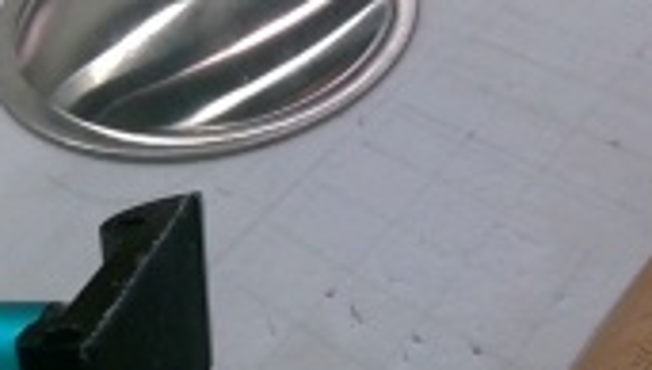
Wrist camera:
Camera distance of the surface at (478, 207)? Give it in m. The depth is 0.223 m.
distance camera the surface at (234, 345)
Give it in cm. Estimated at 20.0 cm.
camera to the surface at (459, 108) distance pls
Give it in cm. Maybe 25.1 cm.
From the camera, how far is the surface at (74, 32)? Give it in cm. Around 28.2 cm.
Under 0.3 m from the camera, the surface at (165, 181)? Yes.
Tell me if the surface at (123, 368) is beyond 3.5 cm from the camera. Yes.
